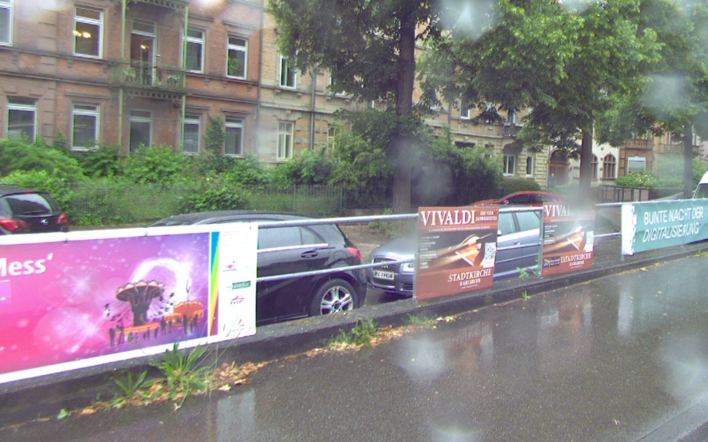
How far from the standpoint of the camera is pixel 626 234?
25.1 ft

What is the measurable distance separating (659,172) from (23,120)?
167 feet

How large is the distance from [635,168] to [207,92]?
134 feet

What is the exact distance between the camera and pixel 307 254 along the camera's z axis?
6.74 meters

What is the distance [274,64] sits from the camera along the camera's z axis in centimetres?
2796

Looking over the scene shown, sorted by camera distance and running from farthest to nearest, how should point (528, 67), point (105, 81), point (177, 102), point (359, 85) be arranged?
point (177, 102), point (105, 81), point (359, 85), point (528, 67)

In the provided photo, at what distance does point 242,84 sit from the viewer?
2701 cm

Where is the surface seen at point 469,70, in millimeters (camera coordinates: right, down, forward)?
(4772, -5986, 22779)

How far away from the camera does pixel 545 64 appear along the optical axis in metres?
11.2

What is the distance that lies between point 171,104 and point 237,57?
4.28 metres

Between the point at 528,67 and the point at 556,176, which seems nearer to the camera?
the point at 528,67

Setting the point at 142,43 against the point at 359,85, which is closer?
the point at 359,85

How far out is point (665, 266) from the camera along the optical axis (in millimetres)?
7942

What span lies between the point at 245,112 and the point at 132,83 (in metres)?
5.68

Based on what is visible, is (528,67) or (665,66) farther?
(665,66)

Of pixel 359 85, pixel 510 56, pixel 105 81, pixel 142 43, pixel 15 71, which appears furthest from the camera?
pixel 142 43

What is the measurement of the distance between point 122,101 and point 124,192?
16.7 ft

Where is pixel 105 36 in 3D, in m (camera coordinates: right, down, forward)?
(-9.96, -7.17, 23.35)

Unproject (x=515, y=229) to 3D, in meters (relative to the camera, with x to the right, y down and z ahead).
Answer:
(2.80, 0.15, 9.63)

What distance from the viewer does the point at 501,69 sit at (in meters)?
12.1

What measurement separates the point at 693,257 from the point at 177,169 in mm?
19180

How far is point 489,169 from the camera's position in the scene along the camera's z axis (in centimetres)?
2765

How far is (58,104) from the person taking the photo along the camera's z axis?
22.7 meters
